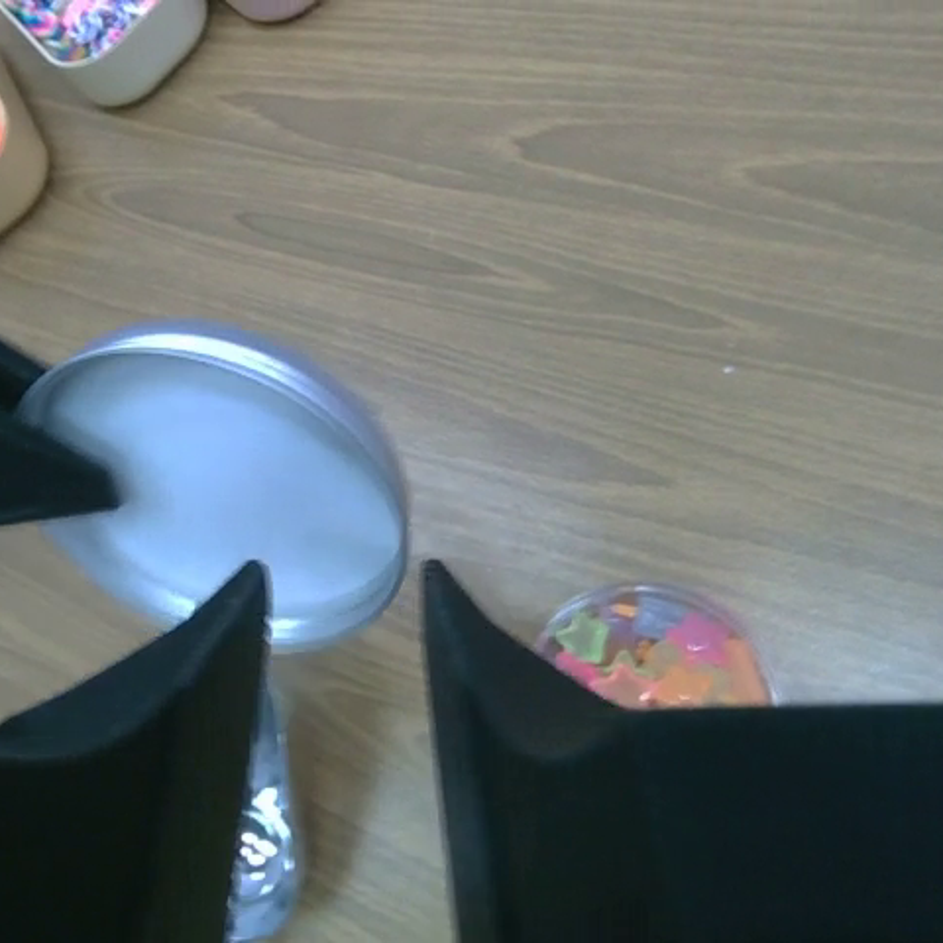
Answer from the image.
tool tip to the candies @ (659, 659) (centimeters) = 16.9
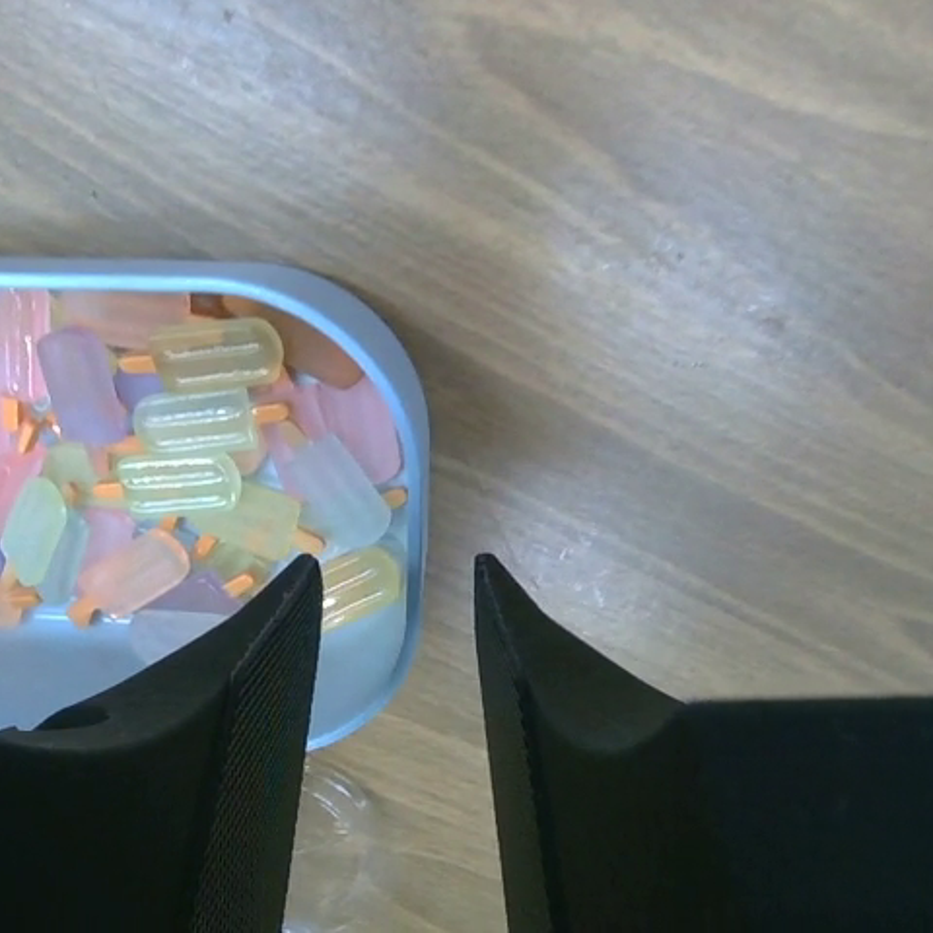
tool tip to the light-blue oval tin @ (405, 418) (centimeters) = 3.0
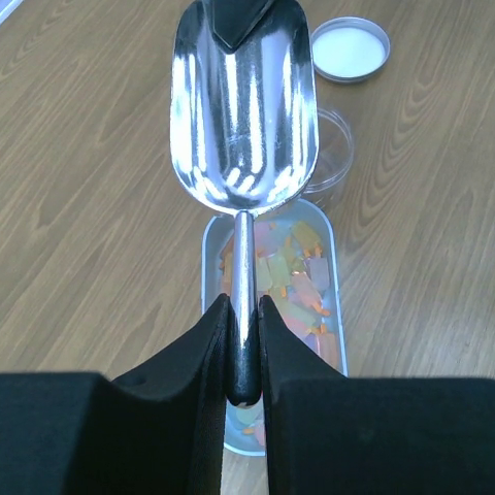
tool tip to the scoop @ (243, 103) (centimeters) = 9.0
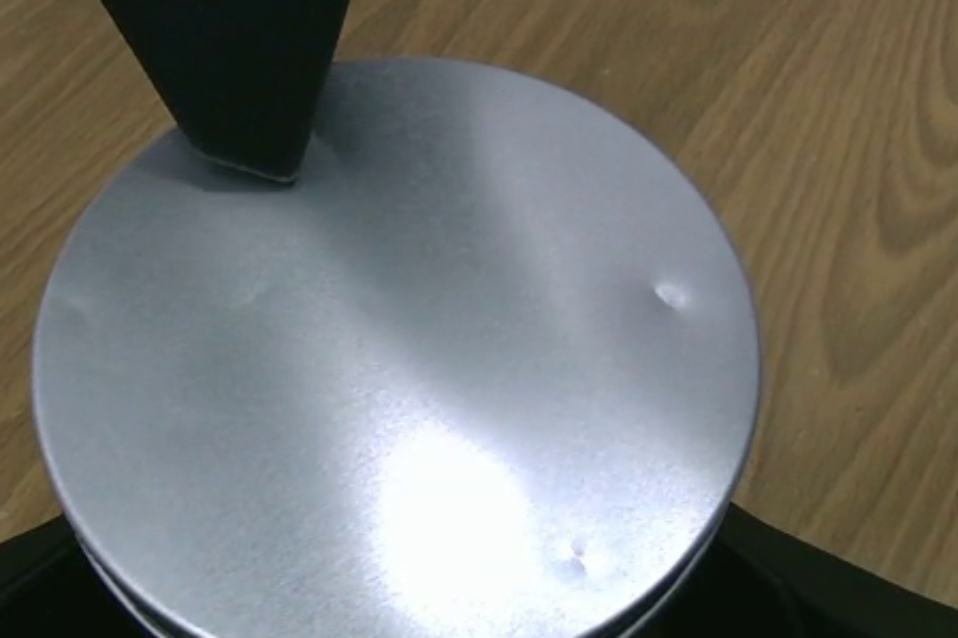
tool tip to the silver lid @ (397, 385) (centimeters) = 6.2
